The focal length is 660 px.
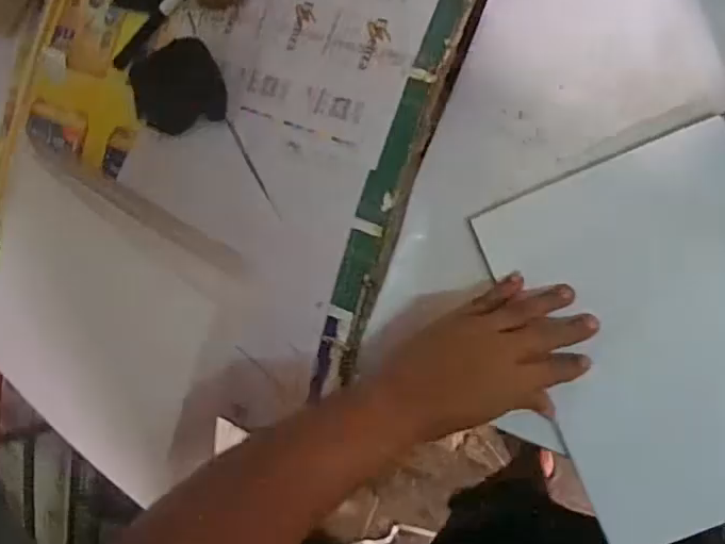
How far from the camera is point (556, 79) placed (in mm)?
482

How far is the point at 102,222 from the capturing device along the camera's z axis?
1.824 feet

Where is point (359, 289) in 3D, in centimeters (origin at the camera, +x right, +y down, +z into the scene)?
(-0.3, 1.4, 52.0)

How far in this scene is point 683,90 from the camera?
440 millimetres

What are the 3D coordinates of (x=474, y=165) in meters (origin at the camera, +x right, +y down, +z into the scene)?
(0.087, -0.084, 0.507)

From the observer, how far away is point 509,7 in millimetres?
501

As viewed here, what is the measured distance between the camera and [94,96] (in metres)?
0.641

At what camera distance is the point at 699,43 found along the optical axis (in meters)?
0.434

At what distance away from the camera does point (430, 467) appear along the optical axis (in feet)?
4.330

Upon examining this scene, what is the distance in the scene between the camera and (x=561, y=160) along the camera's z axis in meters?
0.476

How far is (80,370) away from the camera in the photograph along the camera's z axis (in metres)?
0.536
